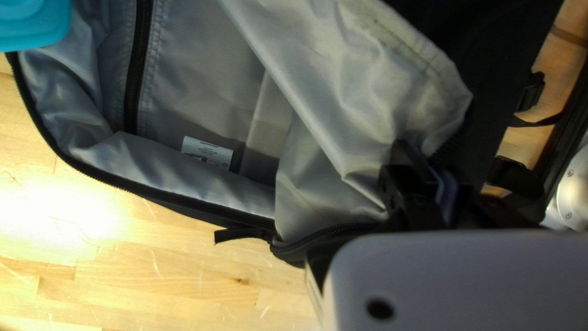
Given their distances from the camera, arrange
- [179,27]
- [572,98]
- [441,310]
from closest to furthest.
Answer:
[441,310] → [179,27] → [572,98]

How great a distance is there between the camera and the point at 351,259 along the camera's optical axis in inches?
2.97

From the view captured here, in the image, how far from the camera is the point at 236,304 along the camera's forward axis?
382 mm

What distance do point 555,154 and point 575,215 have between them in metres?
0.08

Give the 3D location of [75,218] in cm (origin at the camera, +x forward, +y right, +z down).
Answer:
(32.8, -21.6, 5.8)

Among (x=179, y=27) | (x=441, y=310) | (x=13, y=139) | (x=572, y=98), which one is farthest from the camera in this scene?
(x=572, y=98)

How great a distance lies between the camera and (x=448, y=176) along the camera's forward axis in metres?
0.12

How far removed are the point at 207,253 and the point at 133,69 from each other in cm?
20.5

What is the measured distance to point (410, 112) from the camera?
0.15 m

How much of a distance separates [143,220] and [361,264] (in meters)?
0.32

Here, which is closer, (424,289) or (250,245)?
(424,289)

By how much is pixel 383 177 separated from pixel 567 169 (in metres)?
0.36

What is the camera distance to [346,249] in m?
0.08

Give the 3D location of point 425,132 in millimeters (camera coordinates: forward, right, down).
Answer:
(148, 63, -13)

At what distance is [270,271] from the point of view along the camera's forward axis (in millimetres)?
375

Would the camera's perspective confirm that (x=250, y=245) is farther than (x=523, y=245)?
Yes

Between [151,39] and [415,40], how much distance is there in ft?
0.68

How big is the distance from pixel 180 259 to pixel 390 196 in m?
0.29

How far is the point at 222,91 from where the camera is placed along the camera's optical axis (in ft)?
0.91

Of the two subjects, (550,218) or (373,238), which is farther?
(550,218)

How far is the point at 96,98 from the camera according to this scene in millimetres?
252

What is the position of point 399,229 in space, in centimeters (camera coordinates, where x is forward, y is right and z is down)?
(10.9, 3.8, 2.3)

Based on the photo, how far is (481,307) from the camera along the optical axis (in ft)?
0.21
